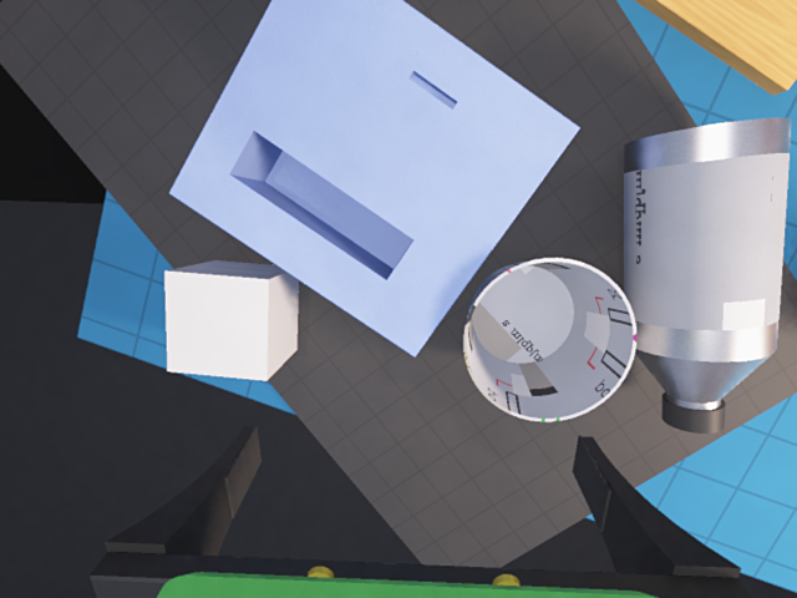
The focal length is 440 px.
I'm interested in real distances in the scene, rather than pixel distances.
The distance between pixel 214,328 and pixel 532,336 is 19.0cm.
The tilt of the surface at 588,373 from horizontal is 82 deg.
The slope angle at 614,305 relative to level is 82 deg.
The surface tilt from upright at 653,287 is 28 deg.
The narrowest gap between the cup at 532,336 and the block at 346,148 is 0.8cm.
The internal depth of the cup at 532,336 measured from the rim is 6.1cm.
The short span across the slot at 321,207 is 2.5cm.
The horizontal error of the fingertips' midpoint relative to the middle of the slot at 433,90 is 12.9cm.
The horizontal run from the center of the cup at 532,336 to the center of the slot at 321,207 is 13.2cm.
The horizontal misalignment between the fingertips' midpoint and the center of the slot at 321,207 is 9.0cm.
